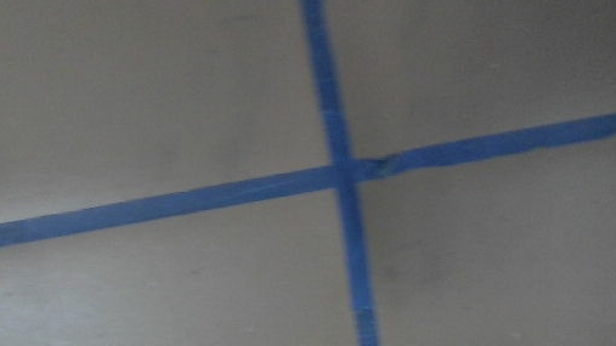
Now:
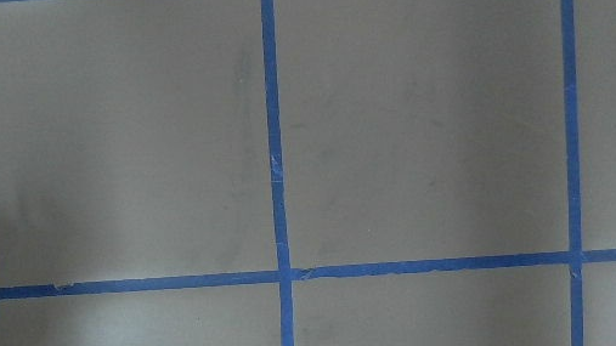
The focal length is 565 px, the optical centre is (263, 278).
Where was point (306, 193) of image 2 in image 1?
[372, 5]
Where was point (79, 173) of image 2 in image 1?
out of view
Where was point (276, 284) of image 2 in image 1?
[330, 192]
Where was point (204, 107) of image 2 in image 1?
out of view
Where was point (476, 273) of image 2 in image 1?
out of view
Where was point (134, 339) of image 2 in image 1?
[81, 324]
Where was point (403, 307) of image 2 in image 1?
[563, 207]
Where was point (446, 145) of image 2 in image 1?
out of view
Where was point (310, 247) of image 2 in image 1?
[387, 112]
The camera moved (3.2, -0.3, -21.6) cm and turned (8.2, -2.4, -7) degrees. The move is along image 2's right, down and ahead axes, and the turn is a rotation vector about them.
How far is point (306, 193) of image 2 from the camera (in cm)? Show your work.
Same point in image 1: (372, 5)
Lens distortion: small
With the camera's turn undone = (372, 5) rotated by (-8.2, 2.4, 7) degrees = (416, 112)
Shift in x = 416 - 306 = 110 px
Pixels from centre = 416 - 263 = 153 px
Depth = (focal length · move right - pixels from centre · move ahead) / shift = (565 · 3.2 - 153 · (-21.6)) / 110 = (1808 - (-3304.8)) / 110 = 5112.8 / 110 = 46.5 cm
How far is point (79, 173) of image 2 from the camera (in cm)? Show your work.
Same point in image 1: out of view, so can't triangulate
Depth ≈ 46.2 cm
